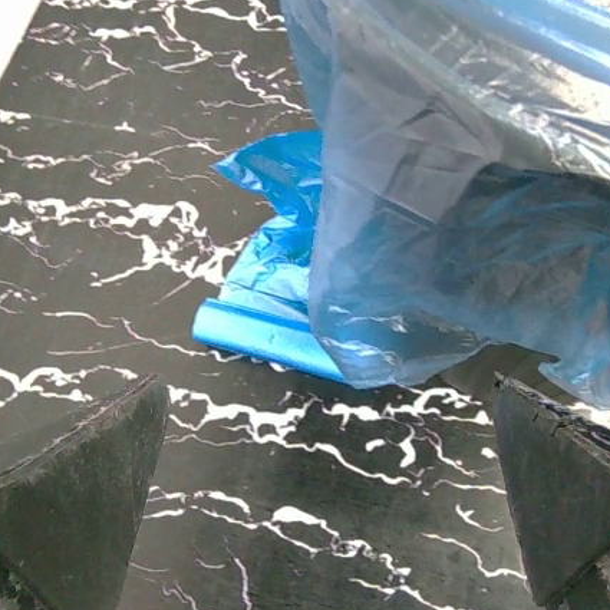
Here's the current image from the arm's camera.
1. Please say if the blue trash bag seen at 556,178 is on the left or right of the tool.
I'm going with right.
